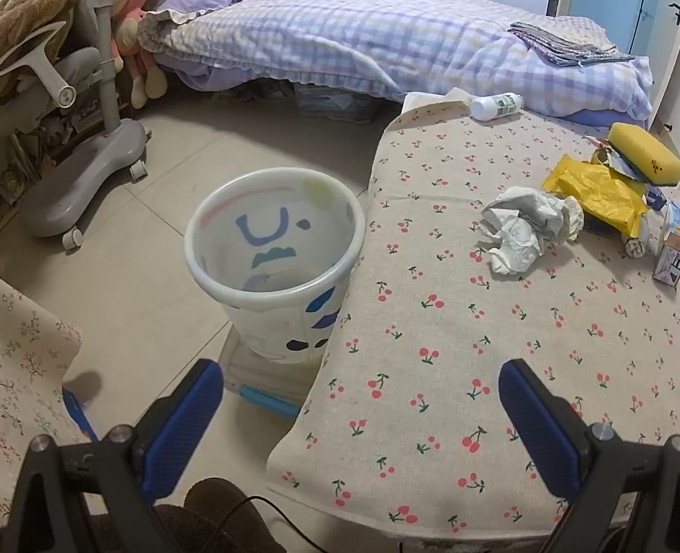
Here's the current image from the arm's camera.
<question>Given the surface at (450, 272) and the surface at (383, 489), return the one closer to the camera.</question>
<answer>surface at (383, 489)</answer>
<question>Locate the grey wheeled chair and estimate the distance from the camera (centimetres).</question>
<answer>(111, 154), 86 cm</answer>
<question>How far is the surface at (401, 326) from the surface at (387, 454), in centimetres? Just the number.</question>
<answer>10</answer>
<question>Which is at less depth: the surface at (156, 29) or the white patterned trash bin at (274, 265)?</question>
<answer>white patterned trash bin at (274, 265)</answer>
